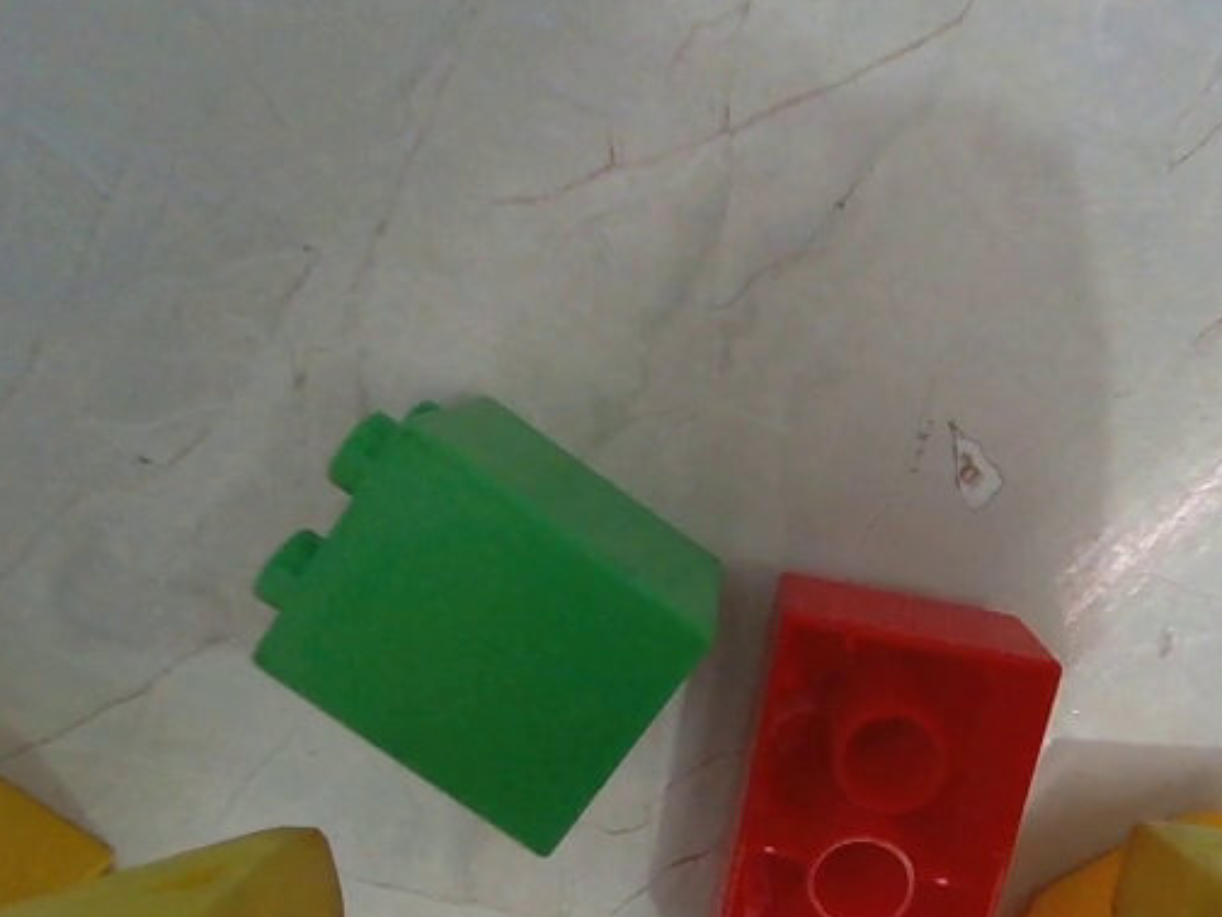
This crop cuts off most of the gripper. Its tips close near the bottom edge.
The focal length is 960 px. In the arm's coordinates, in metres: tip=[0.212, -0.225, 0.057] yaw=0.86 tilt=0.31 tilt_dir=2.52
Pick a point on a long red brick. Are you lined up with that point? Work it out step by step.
Long red brick: at (876, 867)
Spot straight below the gripper: (727, 785)
Gap right in the picture ≈ 0.018 m
Gap up in the picture ≈ -0.010 m
Picture right, in the arm's axes = (cos(yaw), sin(yaw)) = (cos(0.86), sin(0.86)) = (0.652, 0.758)
Picture up, in the arm's axes = (-sin(yaw), cos(yaw)) = (-0.758, 0.652)
Move = gap right · picture right + gap up · picture up = 0.018 · (0.652, 0.758) + (-0.010) · (-0.758, 0.652) = (0.019, 0.007) m
New position = tip + move = (0.212, -0.225) + (0.019, 0.007) = (0.231, -0.218) m
Distance to move = √(0.019² + 0.007²) = 0.02025 m
Lined up (within 0.02 m)? 0.02025 ≥ 0.02, so no
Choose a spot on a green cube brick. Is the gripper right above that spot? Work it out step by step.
Green cube brick: at (488, 612)
Spot straight below the gripper: (727, 785)
Gap right in the picture ≈ -0.024 m
Gap up in the picture ≈ 0.024 m
Picture right, in the arm's axes = (cos(yaw), sin(yaw)) = (cos(0.86), sin(0.86)) = (0.652, 0.758)
Picture up, in the arm's axes = (-sin(yaw), cos(yaw)) = (-0.758, 0.652)
Move = gap right · picture right + gap up · picture up = -0.024 · (0.652, 0.758) + 0.024 · (-0.758, 0.652) = (-0.034, -0.003) m
New position = tip + move = (0.212, -0.225) + (-0.034, -0.003) = (0.178, -0.228) m
Distance to move = √((-0.034)² + (-0.003)²) = 0.034 m
Lined up (within 0.02 m)? 0.034 ≥ 0.02, so no
